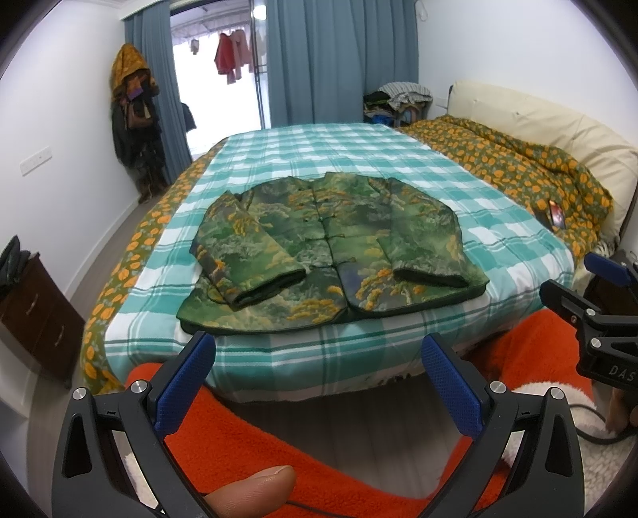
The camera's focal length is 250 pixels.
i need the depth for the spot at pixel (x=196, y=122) Roughly 296.4cm
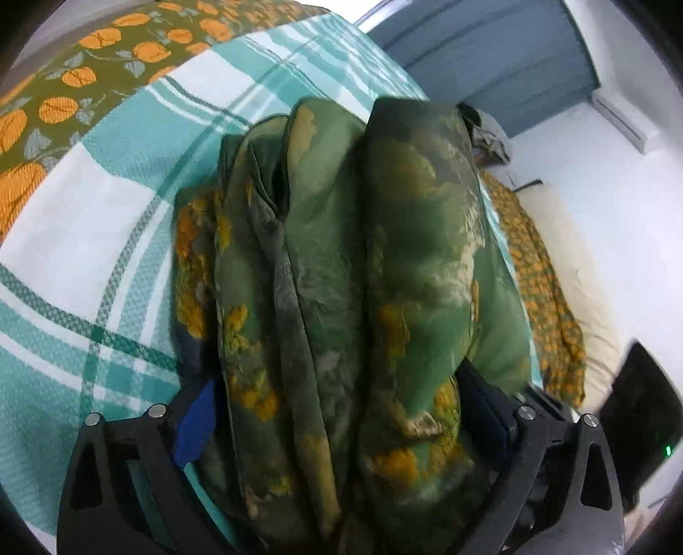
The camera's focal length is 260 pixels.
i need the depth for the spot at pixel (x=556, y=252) Roughly 125.3cm
